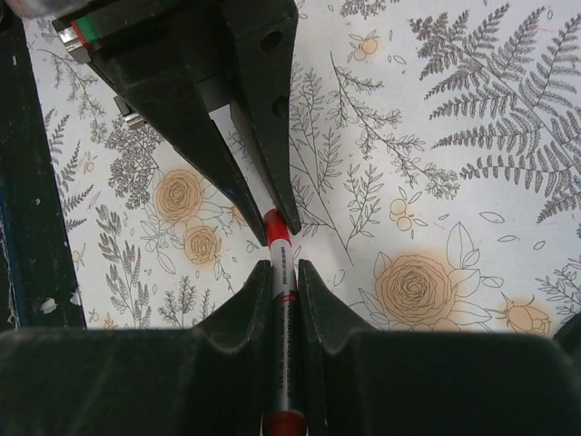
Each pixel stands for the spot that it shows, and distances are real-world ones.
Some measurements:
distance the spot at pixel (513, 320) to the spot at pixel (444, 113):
12 cm
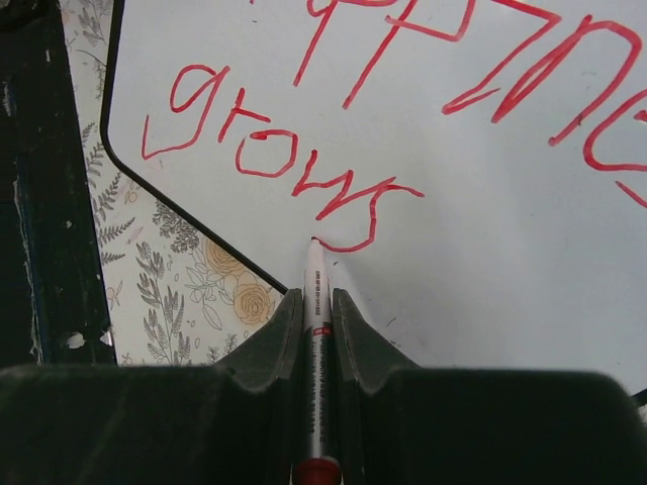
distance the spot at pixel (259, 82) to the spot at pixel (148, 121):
8 cm
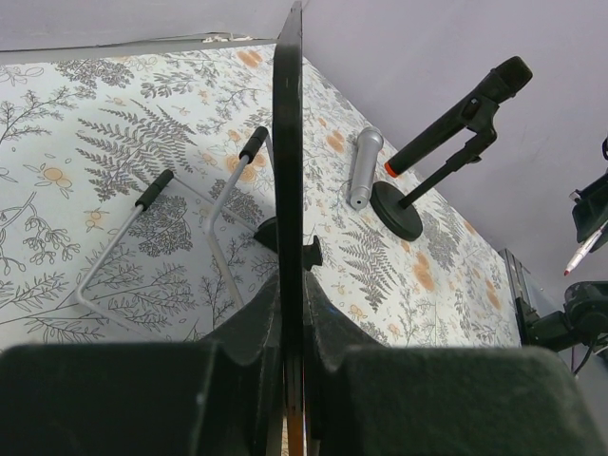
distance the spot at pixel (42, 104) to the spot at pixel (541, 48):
85 cm
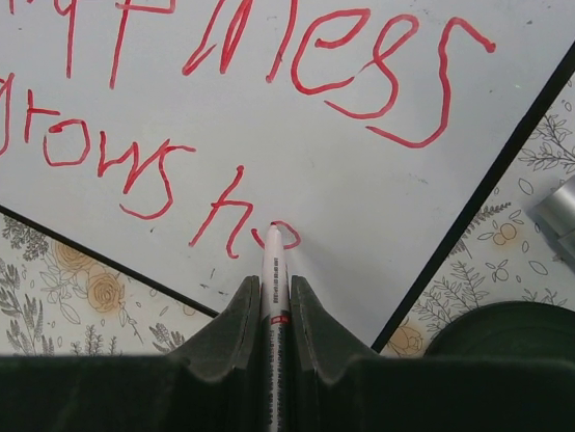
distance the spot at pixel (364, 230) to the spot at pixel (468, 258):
8 cm
